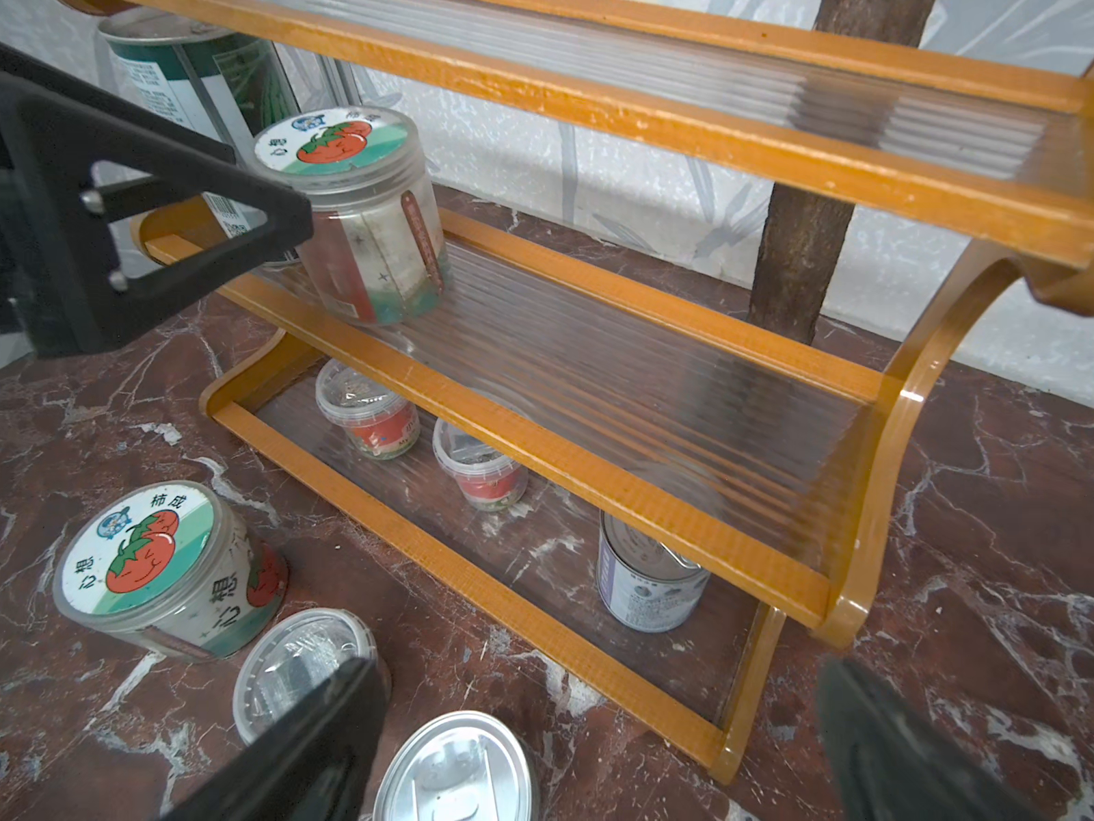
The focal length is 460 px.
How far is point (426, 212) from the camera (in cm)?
26.4
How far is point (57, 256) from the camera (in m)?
0.13
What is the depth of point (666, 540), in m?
0.20
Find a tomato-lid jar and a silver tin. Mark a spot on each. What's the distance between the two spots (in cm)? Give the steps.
Tomato-lid jar: pixel (164, 579), depth ≈ 25.9 cm
Silver tin: pixel (460, 771), depth ≈ 23.2 cm
Difference across the image ≈ 19.3 cm
Depth difference = 25.9 - 23.2 = 2.7 cm
Straight-line distance = sqrt(difference across the image^2 + depth difference^2) = sqrt(19.3^2 + 2.7^2) = 19.5 cm
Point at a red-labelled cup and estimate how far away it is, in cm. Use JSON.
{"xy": [374, 414], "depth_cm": 34.1}
